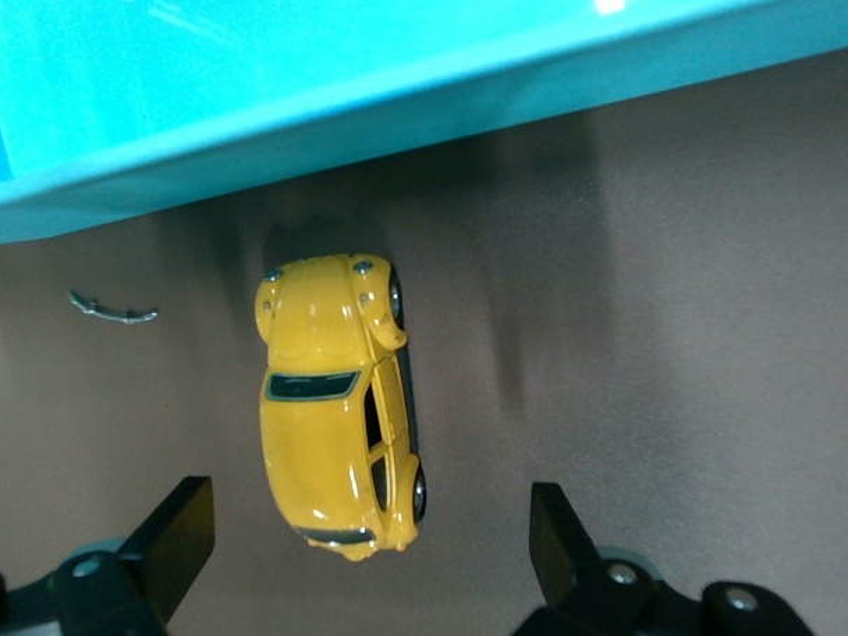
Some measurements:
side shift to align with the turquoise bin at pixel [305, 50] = left 2.4 cm
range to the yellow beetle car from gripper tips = 3.3 cm
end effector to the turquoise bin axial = 3.0 cm
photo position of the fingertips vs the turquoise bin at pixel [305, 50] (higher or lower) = lower
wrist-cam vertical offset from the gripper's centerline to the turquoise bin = up 14.7 cm
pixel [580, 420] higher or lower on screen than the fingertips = higher
